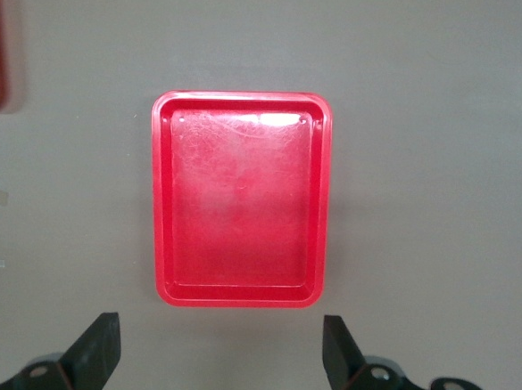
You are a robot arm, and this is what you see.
Is the separation between the glossy red plastic tray at 242,158 and the tool tip below 20 centimetres?
A: Yes
B: No
B
